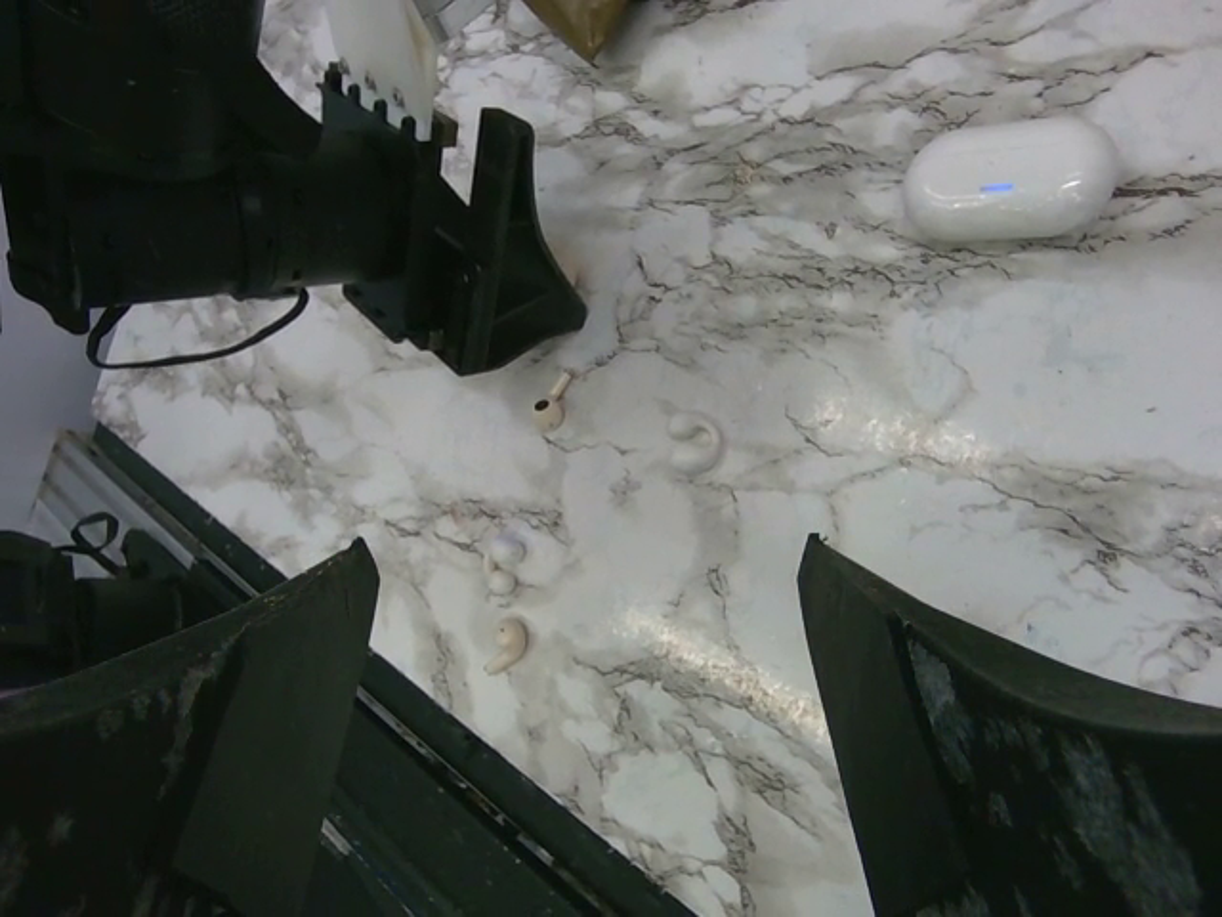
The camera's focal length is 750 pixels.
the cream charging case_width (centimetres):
3.9
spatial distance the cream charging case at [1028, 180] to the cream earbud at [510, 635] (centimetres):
27.7
